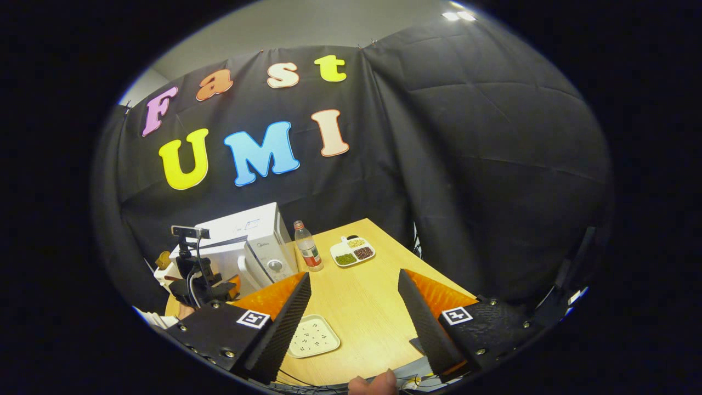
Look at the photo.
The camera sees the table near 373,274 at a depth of 52.3 cm.
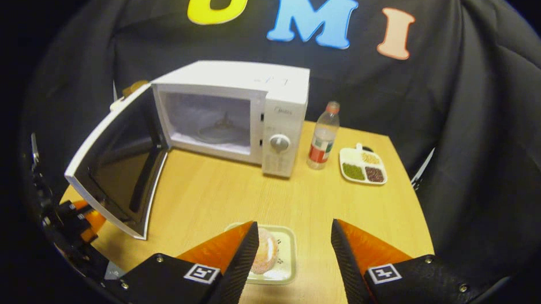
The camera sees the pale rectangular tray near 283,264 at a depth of 29.8 cm.
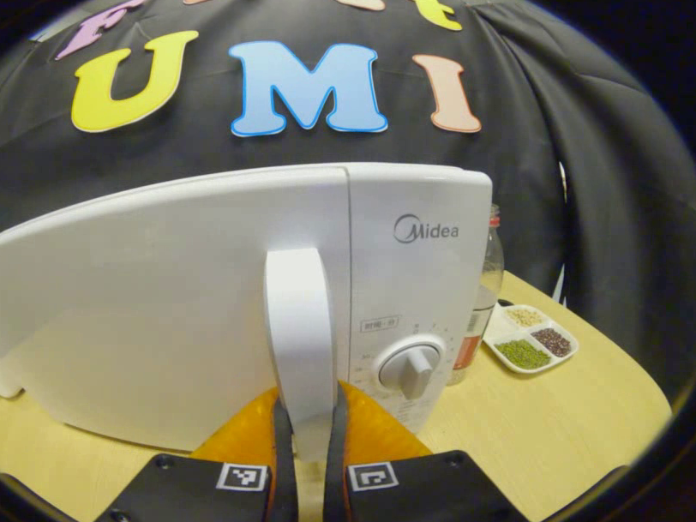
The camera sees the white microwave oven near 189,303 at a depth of 10.6 cm.
